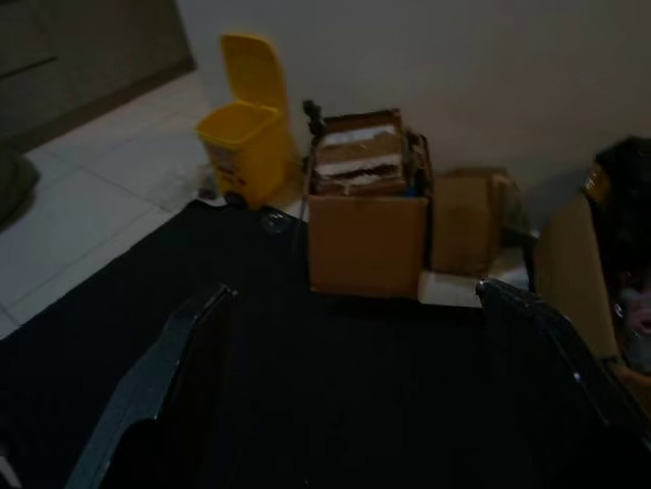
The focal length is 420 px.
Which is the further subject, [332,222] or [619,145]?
[332,222]

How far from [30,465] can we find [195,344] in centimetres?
95.5

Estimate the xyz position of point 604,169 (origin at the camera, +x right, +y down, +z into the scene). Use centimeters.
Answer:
(48.8, -12.7, 74.2)

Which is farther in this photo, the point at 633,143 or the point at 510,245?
the point at 510,245

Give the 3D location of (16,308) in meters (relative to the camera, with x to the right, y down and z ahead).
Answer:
(-0.841, 0.179, 1.118)

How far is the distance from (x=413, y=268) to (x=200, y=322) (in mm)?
870

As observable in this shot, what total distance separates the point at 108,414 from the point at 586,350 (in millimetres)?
83

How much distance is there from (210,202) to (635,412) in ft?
4.578

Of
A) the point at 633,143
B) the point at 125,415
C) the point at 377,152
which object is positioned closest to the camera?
the point at 125,415

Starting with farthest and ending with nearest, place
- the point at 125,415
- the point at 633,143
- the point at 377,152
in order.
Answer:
the point at 377,152, the point at 633,143, the point at 125,415

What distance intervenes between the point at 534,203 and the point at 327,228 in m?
0.501

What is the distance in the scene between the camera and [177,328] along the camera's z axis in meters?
0.082

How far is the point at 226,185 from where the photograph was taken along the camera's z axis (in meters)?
1.350

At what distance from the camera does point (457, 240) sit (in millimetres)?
887

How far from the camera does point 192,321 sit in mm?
84

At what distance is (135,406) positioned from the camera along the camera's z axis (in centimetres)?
6.7

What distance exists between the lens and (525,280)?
87.9cm

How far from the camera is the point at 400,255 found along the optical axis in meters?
0.921

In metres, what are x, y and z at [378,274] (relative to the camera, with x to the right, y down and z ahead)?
(0.110, 0.074, 0.947)

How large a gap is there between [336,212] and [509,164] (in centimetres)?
42.7

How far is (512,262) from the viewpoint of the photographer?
3.085ft

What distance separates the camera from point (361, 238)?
92.4cm
